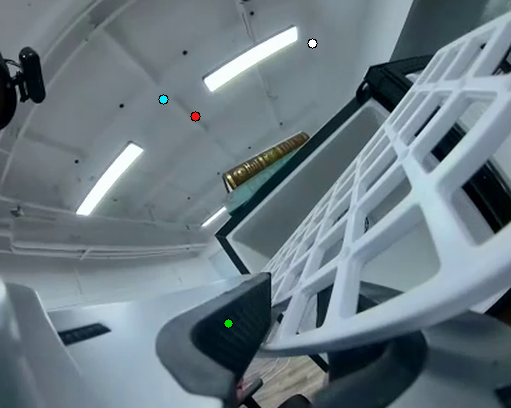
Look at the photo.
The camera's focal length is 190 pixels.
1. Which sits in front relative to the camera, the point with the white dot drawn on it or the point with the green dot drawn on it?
point with the green dot drawn on it
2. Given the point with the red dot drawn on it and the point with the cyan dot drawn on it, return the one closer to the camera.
point with the cyan dot drawn on it
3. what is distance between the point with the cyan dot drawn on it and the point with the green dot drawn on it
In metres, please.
3.0
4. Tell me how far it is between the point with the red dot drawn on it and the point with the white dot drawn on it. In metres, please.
2.5
